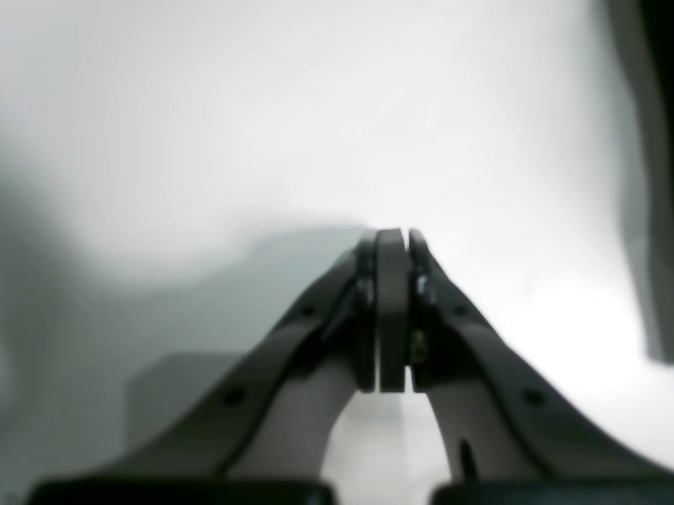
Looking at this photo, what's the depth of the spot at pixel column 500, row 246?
0.136 m
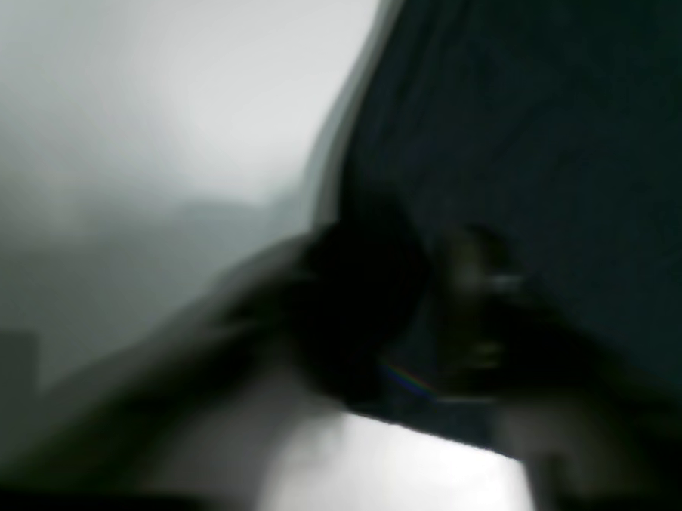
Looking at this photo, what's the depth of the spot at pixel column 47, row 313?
0.104 m
